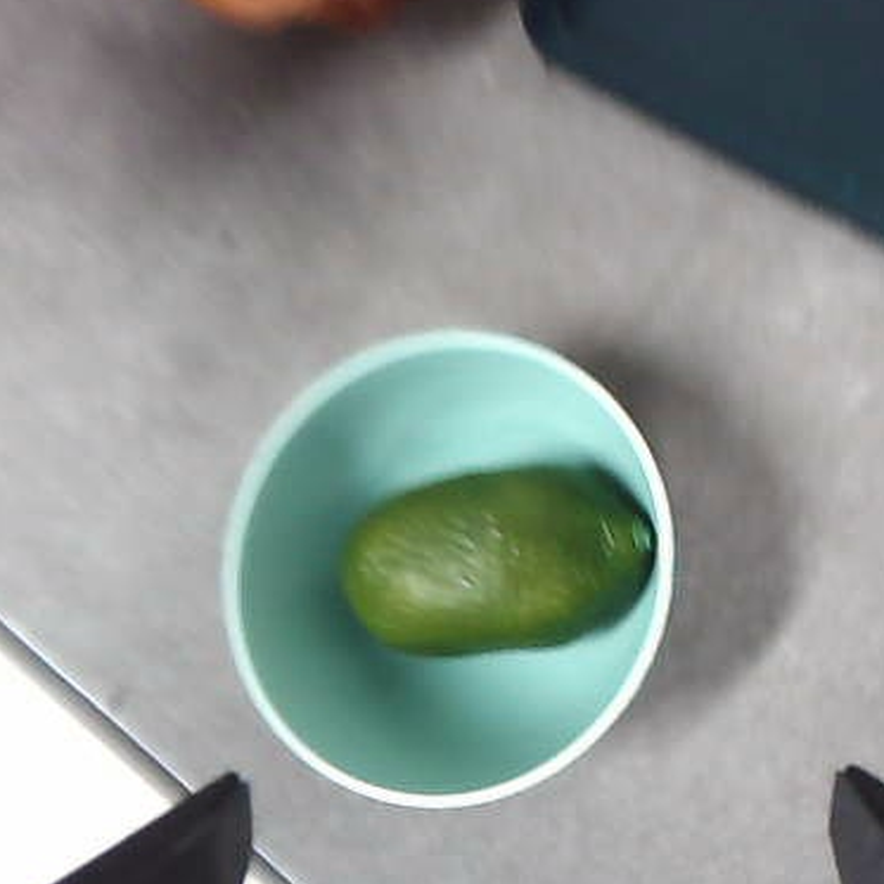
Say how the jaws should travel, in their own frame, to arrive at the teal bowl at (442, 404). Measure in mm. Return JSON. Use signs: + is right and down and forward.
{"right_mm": -28, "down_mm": -1, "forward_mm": 192}
